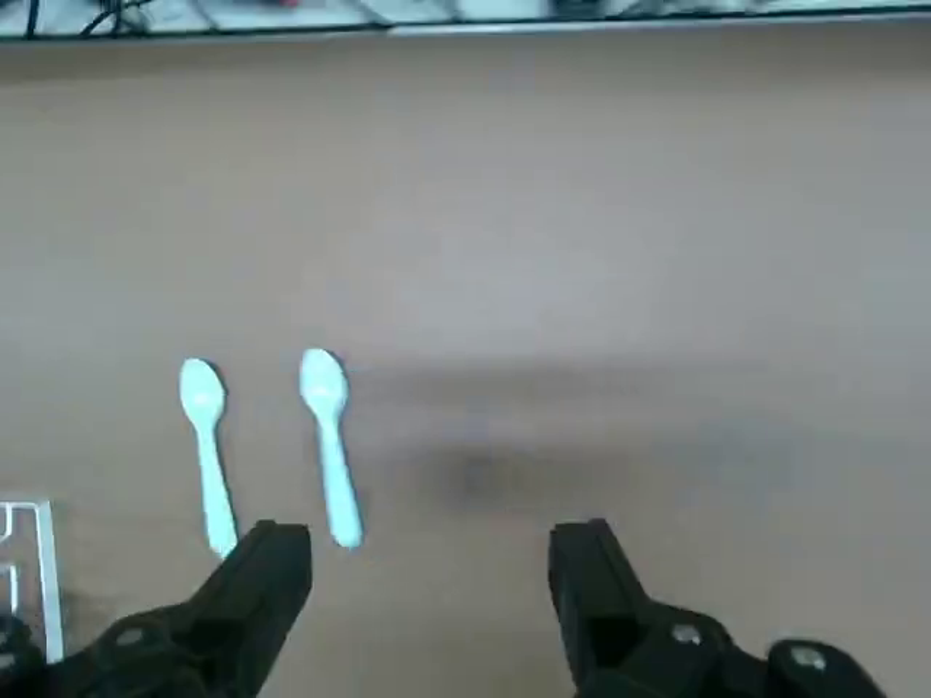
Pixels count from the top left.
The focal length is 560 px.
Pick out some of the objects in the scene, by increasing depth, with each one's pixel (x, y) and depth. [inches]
1. light blue plastic spoon: [323, 383]; 17.3 in
2. light blue plastic spoon: [202, 394]; 17.4 in

